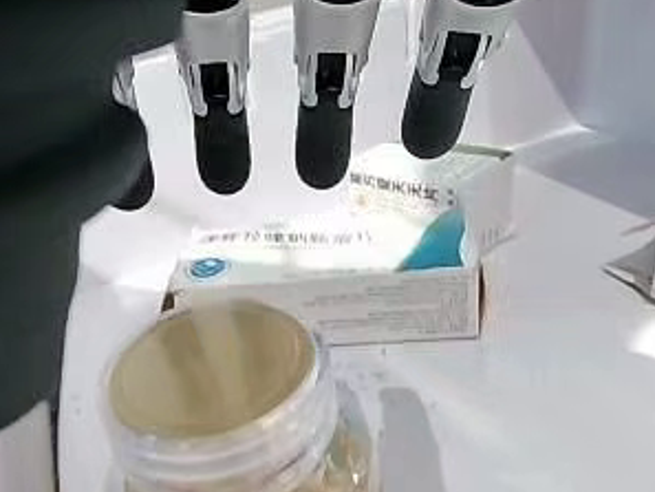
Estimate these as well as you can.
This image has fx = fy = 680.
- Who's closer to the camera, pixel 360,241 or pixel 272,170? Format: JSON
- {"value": "pixel 360,241"}
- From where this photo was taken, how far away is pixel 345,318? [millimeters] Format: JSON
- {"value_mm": 280}
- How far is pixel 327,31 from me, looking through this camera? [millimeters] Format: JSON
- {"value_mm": 136}
